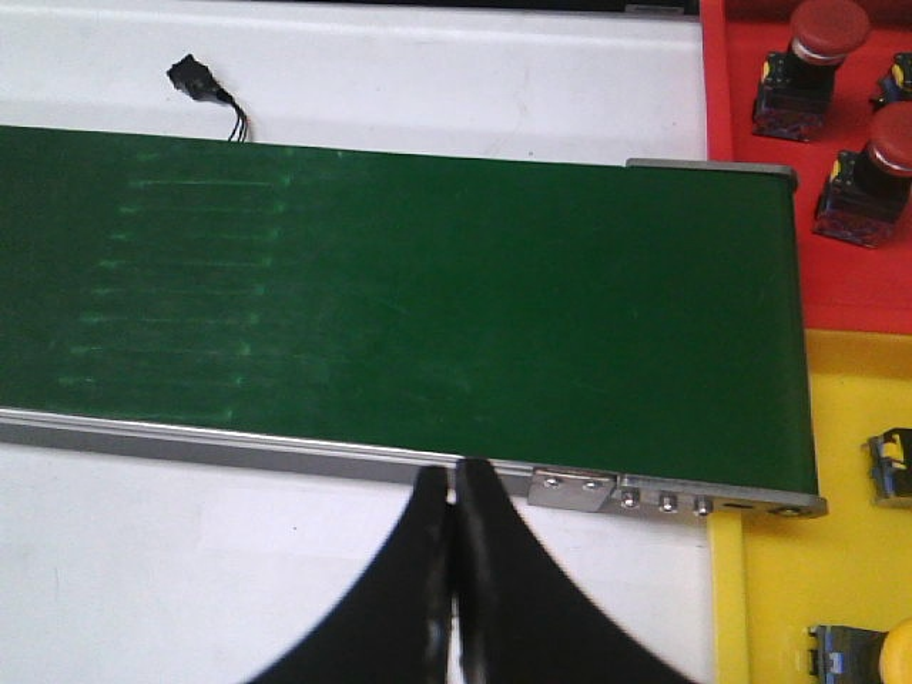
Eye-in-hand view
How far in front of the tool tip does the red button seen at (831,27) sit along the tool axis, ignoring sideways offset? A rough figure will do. 11 inches.
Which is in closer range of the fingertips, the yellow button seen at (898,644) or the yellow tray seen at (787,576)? The yellow button.
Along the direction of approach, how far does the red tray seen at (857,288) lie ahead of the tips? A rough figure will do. 10 inches.
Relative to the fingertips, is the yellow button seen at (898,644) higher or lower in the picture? Lower.
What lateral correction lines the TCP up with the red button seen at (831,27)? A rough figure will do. Right by 7 inches.
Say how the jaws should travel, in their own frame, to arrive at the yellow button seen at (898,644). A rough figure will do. Right by 6 inches / down by 5 inches / forward by 4 inches.
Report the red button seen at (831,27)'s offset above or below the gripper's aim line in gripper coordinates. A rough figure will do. Up by 3 inches.
